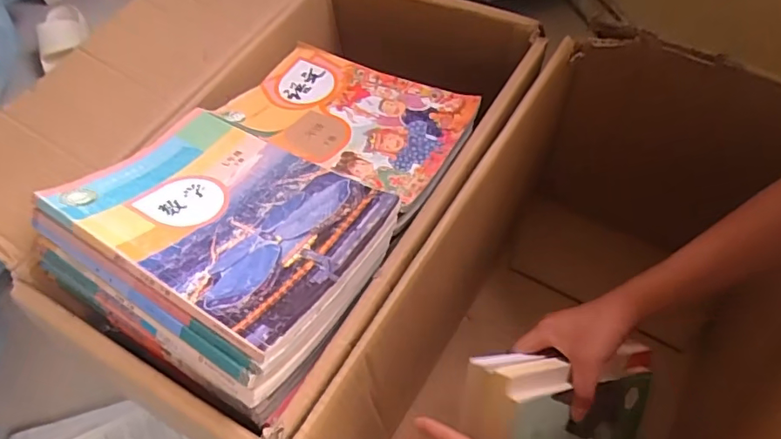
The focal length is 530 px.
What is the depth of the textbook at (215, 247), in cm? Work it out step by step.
Edges: (36, 192), (264, 351)
Real size ≈ 24.9 cm
Size in pixels = sqrt((264 - 36)^2 + (351 - 192)^2) = 278 px
Distance = focal length * real size / size in pixels = 530 * 24.9 / 278 = 47.5 cm
